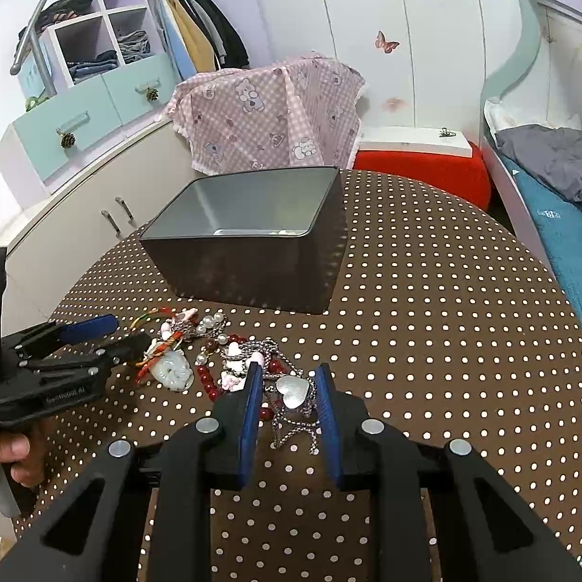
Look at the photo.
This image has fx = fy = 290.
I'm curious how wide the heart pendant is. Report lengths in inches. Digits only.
0.5
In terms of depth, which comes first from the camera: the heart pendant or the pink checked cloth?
heart pendant
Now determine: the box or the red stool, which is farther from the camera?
red stool
